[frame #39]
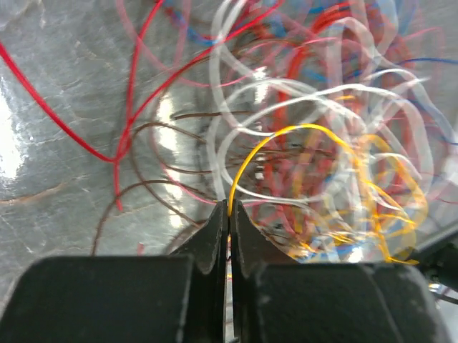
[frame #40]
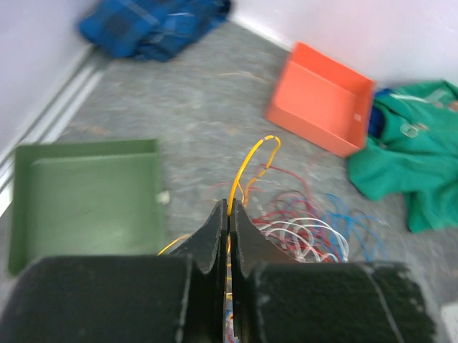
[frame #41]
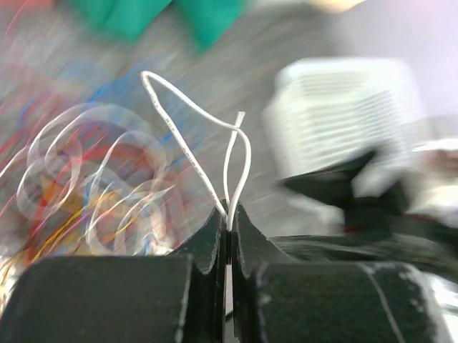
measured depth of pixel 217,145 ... 48 cm.
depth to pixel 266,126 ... 54 cm.
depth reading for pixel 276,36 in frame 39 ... 19 cm.
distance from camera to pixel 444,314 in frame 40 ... 54 cm.
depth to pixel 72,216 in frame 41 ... 35 cm.
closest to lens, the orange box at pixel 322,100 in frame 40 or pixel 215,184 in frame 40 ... Pixel 215,184 in frame 40.
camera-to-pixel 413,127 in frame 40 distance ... 54 cm.
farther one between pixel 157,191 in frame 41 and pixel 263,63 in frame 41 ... Pixel 263,63 in frame 41.
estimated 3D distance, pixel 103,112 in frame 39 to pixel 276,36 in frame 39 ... 12 cm.
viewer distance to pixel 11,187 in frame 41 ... 32 cm.
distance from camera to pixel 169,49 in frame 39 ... 16 cm.
